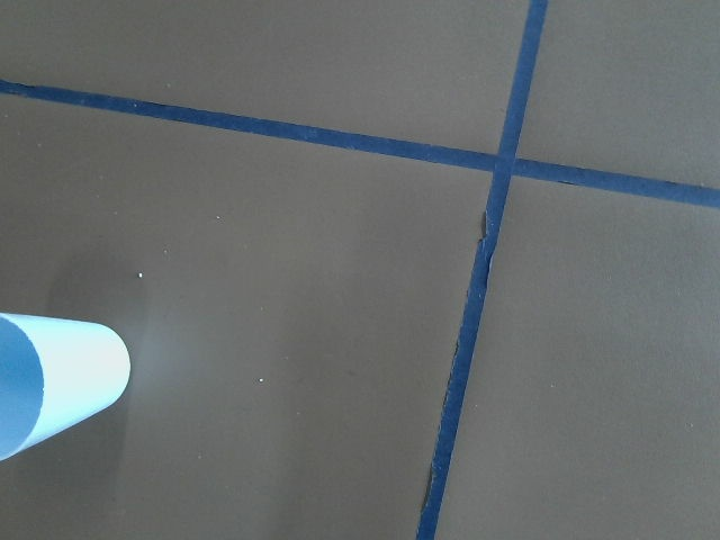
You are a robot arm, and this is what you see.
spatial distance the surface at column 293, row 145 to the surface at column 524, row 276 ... 162 millimeters
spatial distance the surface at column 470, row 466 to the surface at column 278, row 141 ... 229 millimeters
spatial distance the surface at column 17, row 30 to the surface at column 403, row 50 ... 282 millimeters
